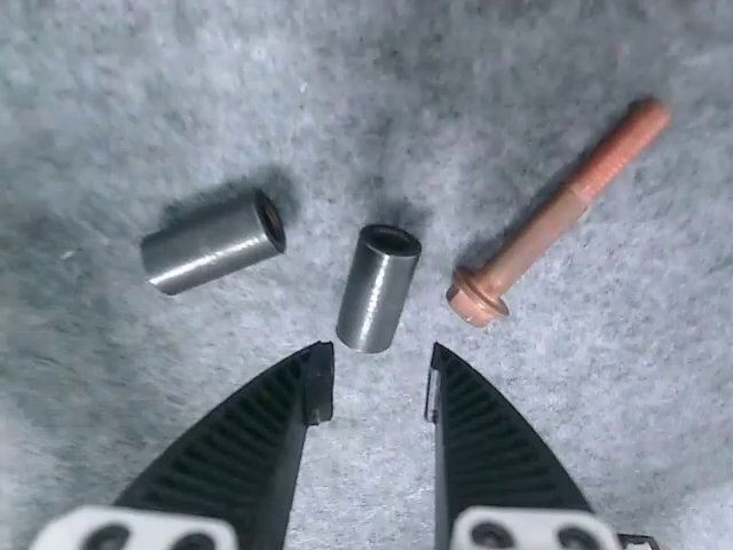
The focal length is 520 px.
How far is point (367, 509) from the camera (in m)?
0.221
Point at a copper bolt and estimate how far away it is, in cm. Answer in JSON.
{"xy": [554, 219], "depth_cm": 14.1}
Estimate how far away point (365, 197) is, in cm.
14.5
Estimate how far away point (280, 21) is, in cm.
12.0
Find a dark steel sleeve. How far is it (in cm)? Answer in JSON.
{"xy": [378, 287], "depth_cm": 14.1}
